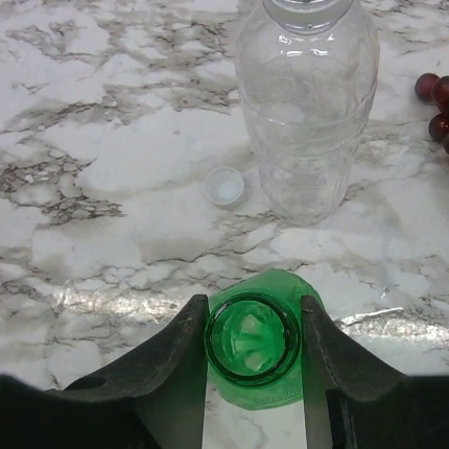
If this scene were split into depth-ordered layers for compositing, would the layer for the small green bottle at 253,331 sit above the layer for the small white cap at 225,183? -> Yes
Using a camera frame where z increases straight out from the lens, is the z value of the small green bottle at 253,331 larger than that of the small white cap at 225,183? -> No
